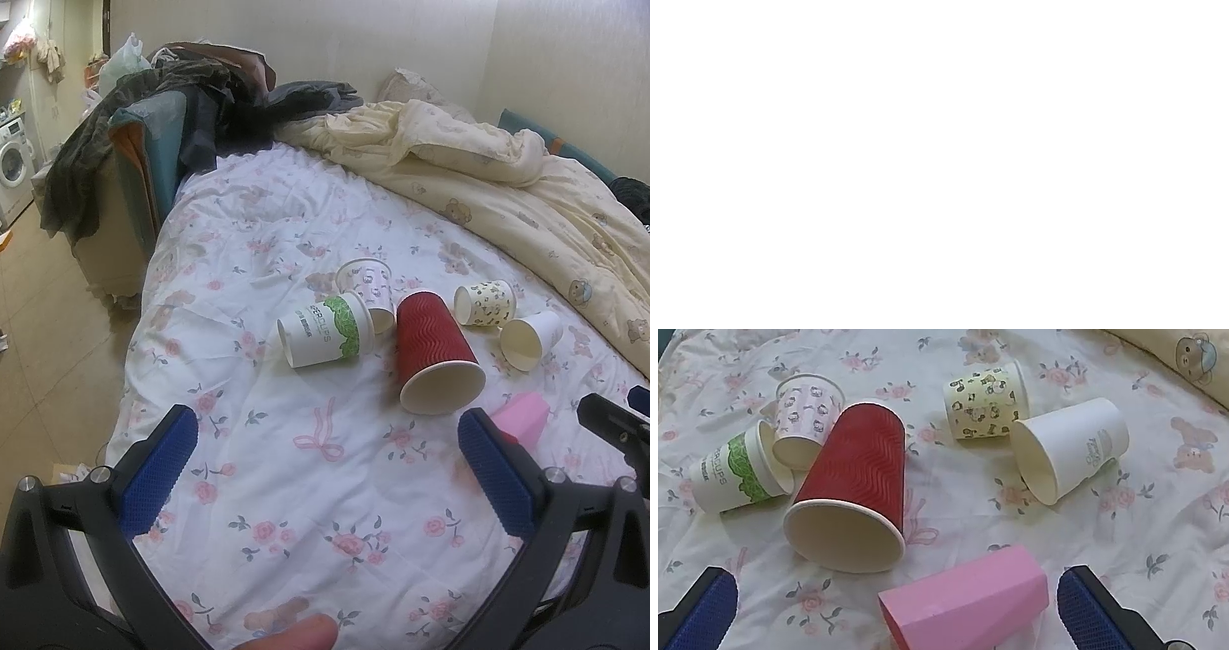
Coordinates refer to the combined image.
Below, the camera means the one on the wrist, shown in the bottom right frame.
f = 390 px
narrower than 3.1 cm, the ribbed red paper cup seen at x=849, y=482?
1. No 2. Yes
1

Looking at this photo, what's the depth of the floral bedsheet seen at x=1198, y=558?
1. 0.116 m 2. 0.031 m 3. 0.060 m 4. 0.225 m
4

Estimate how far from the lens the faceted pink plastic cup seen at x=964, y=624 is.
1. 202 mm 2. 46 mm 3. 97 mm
1

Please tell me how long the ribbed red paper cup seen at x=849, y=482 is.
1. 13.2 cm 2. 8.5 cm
1

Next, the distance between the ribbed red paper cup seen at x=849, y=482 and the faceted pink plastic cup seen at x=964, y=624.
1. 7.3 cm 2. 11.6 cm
2

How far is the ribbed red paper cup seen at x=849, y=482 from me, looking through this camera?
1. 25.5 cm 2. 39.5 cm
1

